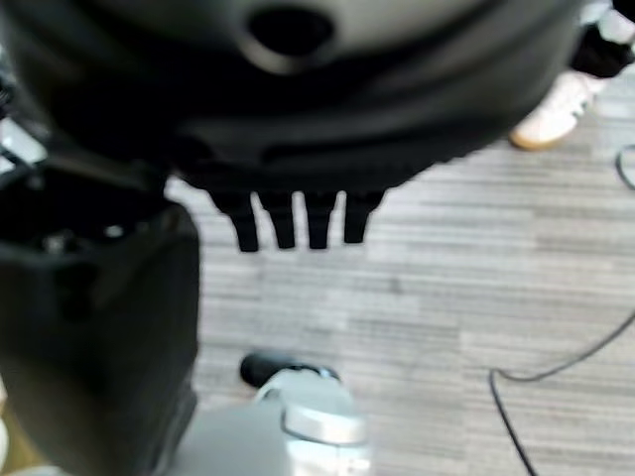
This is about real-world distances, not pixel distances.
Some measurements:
pixel <556, 364> to pixel <566, 389> straight line - 40 millimeters.
distance from camera to pixel <520, 424> - 474 millimeters.
viewer distance to pixel <547, 255> - 545 millimeters.
pixel <558, 409> distance from viewpoint - 475 millimeters.
pixel <556, 364> z distance from camera - 493 millimeters.
distance camera to pixel <309, 133> - 56 millimeters.
viewer distance to pixel <126, 173> - 62 millimeters.
